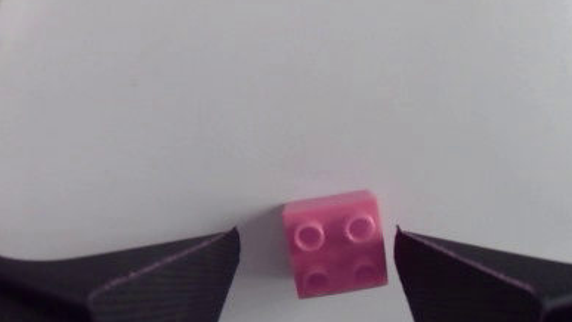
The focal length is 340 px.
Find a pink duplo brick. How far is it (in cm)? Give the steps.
Location: (331, 225)
Edges: (289, 251), (381, 236)
Size in the image = sqrt((381 - 289)**2 + (251 - 236)**2) = 93 px
Real size ~ 3.0 cm
Depth = focal length * real size / size in the image = 340 * 3.0 / 93 = 11.0 cm
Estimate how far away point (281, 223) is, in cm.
12.4
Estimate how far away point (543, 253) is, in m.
0.12
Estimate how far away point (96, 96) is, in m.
0.12
